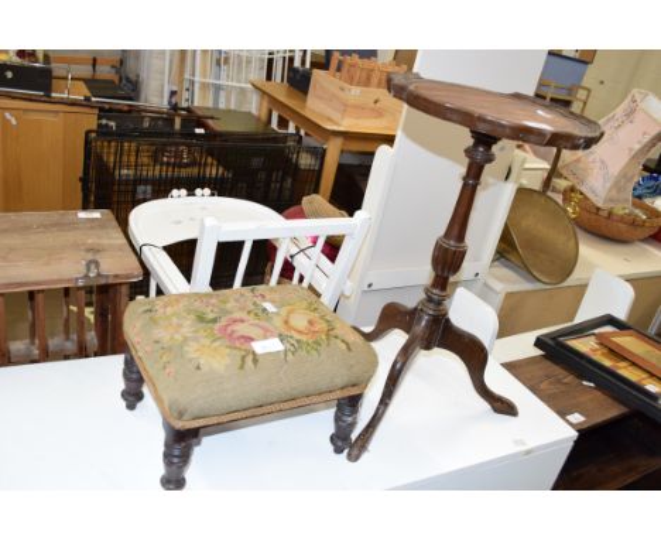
The brass bowl is how far from the camera in metres?
Answer:
about 2.43 m
distance the green upholstered cushion at pixel column 226, row 356 and the table leg foot at pixel column 386, row 395
I need it in metres.
Answer:
about 0.34 m
What depth does the camera see the green upholstered cushion at in metres?
Answer:
about 1.37 m
